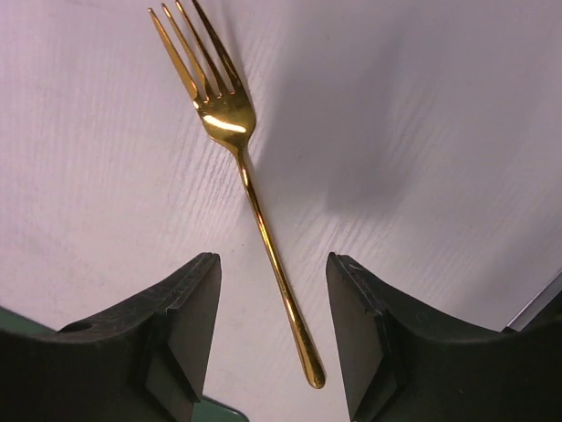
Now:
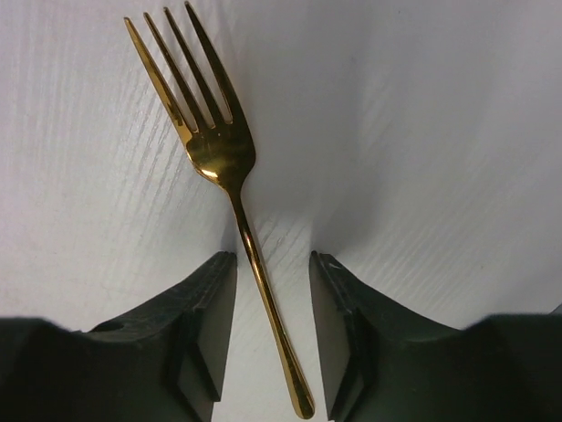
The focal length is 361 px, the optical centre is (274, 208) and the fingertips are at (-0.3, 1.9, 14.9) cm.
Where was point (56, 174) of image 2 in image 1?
[104, 142]
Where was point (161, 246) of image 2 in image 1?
[183, 206]
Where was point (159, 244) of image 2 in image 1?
[181, 204]
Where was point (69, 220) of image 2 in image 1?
[113, 182]
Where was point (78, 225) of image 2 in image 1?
[119, 186]
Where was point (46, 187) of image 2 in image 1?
[97, 154]
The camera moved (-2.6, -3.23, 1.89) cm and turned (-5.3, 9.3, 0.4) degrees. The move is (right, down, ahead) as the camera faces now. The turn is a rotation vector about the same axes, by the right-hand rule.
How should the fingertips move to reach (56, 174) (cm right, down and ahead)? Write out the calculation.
In image 1: (104, 142)
Lens distortion: small
Without the rotation = (104, 142) rotated by (5.3, -9.3, -0.4) degrees = (20, 100)
Disparity in y = 100 - 174 = -74 px
Pixels from centre = 100 - 208 = -108 px
Depth = (focal length * move down - pixels from centre * move ahead) / disparity = (361 * (-3.23) - (-108) * 1.89) / (-74) = (-1166.03 - (-204.12)) / (-74) = -961.91 / (-74) = 13.0 cm
Right of the camera = (x - centre x) * depth / focal length = (56 - 274) * 13.0 / 361 = -7.9 cm
Down from the camera = (y - centre y) * depth / focal length = (174 - 208) * 13.0 / 361 = -1.2 cm
From the fingertips = (right, down, depth) - fingertips = (-7.9, -1.2, 13.0) - (-0.3, 1.9, 14.9) = (-7.6, -3.1, -1.9) cm
Would closing now pinch that exact spot? no
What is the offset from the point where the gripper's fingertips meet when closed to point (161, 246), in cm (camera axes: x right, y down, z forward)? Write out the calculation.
In image 1: (183, 206)
Lens distortion: small
Without the rotation = (183, 206) rotated by (5.3, -9.3, -0.4) degrees = (117, 172)
Disparity in y = 172 - 246 = -74 px
Pixels from centre = 172 - 208 = -36 px
Depth = (focal length * move down - pixels from centre * move ahead) / disparity = (361 * (-3.23) - (-36) * 1.89) / (-74) = (-1166.03 - (-68.04)) / (-74) = -1097.99 / (-74) = 14.8 cm
Right of the camera = (x - centre x) * depth / focal length = (161 - 274) * 14.8 / 361 = -4.6 cm
Down from the camera = (y - centre y) * depth / focal length = (246 - 208) * 14.8 / 361 = 1.6 cm
From the fingertips = (right, down, depth) - fingertips = (-4.6, 1.6, 14.8) - (-0.3, 1.9, 14.9) = (-4.3, -0.3, -0.1) cm
Would closing now pinch that exact spot? maybe
